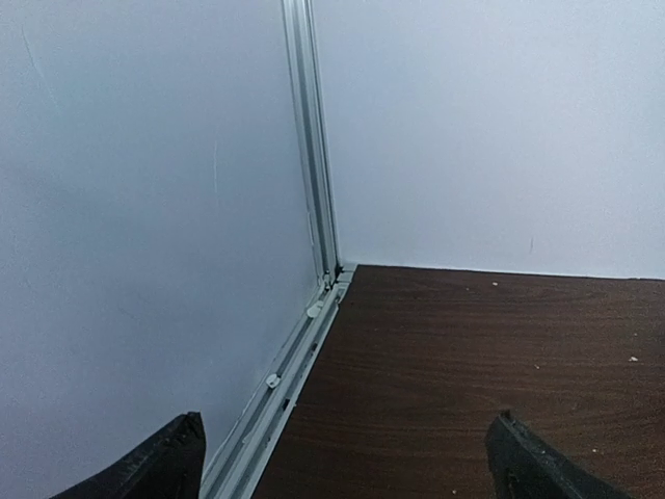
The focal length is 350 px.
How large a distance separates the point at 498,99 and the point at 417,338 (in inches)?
12.33

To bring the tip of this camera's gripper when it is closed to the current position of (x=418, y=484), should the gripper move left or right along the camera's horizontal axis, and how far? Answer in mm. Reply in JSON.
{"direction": "right", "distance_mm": 57}

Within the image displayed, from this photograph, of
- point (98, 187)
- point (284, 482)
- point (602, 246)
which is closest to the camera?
point (98, 187)

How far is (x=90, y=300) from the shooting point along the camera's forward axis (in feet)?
0.56

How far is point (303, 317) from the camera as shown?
48.9 cm

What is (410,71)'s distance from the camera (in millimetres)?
400

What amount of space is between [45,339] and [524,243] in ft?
1.76

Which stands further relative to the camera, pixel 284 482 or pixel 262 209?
pixel 262 209

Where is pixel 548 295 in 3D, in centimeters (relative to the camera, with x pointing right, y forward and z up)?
(27.4, 41.0, -4.8)

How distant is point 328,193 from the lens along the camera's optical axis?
502mm

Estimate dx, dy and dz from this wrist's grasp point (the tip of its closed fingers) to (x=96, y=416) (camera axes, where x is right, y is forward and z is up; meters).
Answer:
(-0.157, 0.075, -0.047)

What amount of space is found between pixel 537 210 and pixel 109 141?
487mm

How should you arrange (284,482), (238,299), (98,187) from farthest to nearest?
(238,299) > (284,482) > (98,187)

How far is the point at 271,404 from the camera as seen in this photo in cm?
32.0

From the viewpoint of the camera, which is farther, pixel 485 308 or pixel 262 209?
pixel 485 308

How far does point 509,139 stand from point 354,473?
1.370 feet

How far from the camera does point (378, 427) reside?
0.28m

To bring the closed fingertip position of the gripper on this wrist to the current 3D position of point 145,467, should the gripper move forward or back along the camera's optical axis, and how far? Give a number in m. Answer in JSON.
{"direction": "back", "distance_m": 0.031}

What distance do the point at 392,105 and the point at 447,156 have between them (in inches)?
3.92

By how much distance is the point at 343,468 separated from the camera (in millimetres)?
244

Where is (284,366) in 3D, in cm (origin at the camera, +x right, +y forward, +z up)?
(-7.1, 40.8, -13.0)

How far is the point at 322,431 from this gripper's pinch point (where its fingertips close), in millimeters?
208

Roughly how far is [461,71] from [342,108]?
0.17m

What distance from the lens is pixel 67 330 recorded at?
0.505 feet

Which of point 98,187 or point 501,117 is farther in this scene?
point 501,117

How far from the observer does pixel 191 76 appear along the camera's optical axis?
9.30 inches

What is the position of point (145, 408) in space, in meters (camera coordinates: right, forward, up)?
(-0.143, 0.211, -0.108)
